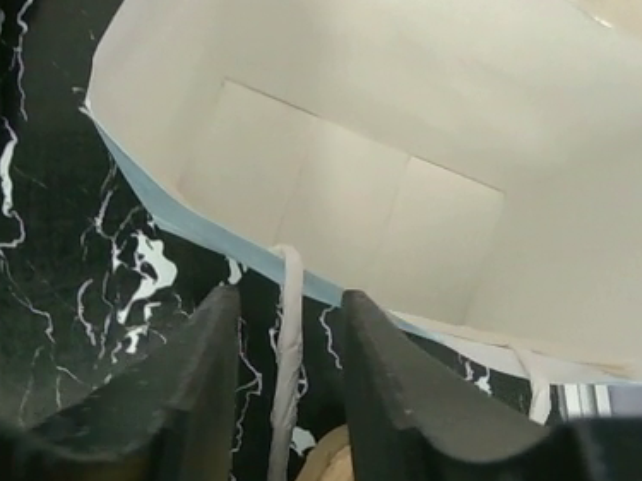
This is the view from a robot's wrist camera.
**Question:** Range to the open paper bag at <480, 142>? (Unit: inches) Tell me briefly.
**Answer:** Roughly 15.6 inches from the viewpoint.

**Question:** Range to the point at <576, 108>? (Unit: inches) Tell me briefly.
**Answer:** Roughly 12.5 inches from the viewpoint.

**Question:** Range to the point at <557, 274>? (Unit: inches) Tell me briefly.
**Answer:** Roughly 13.4 inches from the viewpoint.

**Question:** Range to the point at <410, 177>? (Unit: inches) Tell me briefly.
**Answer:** Roughly 17.3 inches from the viewpoint.

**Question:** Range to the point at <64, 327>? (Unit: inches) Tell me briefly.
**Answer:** Roughly 16.3 inches from the viewpoint.

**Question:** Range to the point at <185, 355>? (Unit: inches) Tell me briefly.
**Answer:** Roughly 4.0 inches from the viewpoint.

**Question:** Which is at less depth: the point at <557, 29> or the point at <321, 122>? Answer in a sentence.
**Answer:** The closer one is the point at <557, 29>.

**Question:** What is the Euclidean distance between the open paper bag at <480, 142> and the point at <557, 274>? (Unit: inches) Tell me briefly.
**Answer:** Approximately 3.8 inches.

